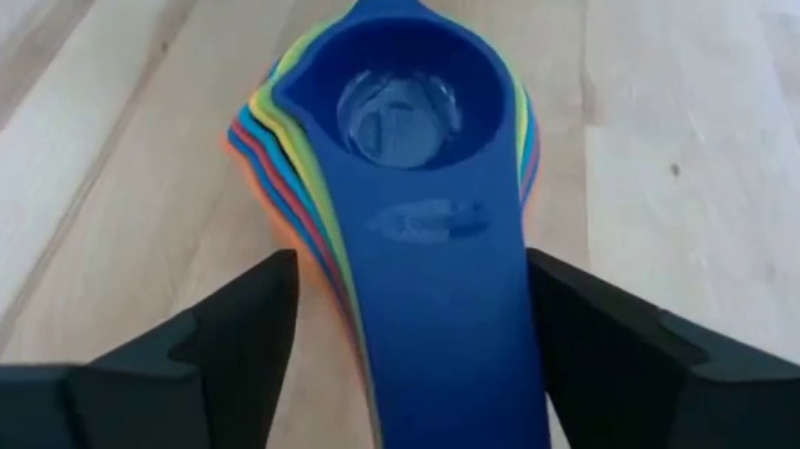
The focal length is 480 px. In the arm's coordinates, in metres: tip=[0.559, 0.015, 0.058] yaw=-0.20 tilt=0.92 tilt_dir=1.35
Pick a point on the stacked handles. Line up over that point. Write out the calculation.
Stacked handles: at (444, 316)
Where the gripper would land: (402, 268)
Error right in the image ≈ 0.004 m
Error up in the image ≈ -0.016 m
Image right, in the arm's axes = (cos(yaw), sin(yaw)) = (cos(-0.20), sin(-0.20)) = (0.980, -0.199)
Image up, in the arm's axes = (-sin(yaw), cos(yaw)) = (0.199, 0.980)
Move = error right × image right + error up × image up = 0.004 × (0.980, -0.199) + (-0.016) × (0.199, 0.980) = (0.001, -0.016) m
Goal = tip + move = (0.559, 0.015) + (0.001, -0.016) = (0.560, -0.001) m
Distance to move = √(0.001² + (-0.016)²) = 0.016 m
Already lined up (within 0.02 m)? 0.016 < 0.02, so yes
